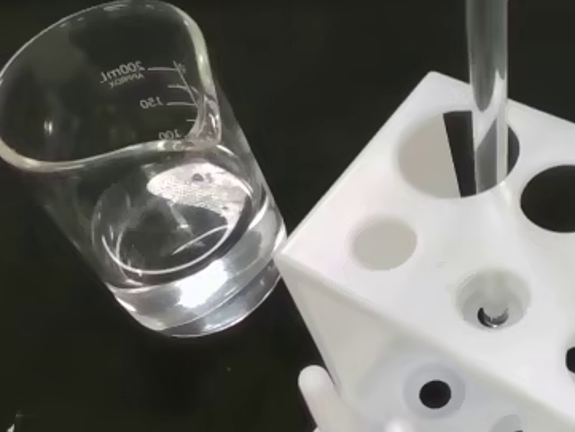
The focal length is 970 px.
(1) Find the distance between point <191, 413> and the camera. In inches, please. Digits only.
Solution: 12.7
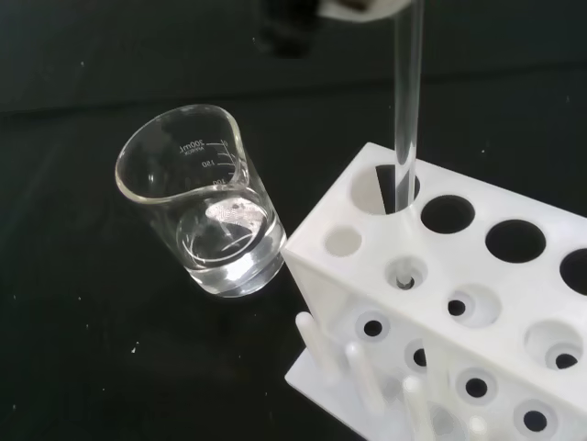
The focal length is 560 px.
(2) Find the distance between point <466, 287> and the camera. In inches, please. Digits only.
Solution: 8.3
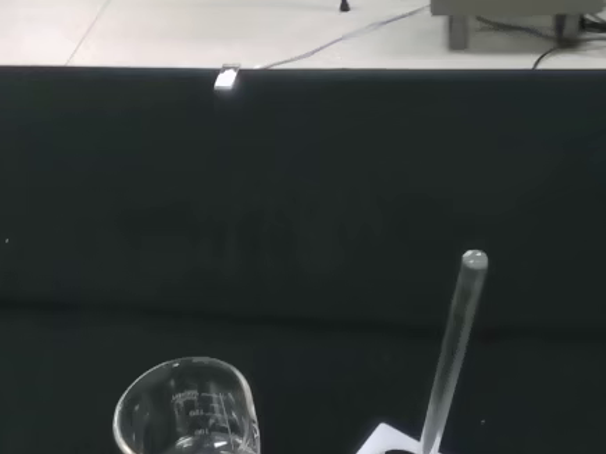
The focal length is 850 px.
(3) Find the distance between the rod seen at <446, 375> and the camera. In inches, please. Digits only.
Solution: 12.0
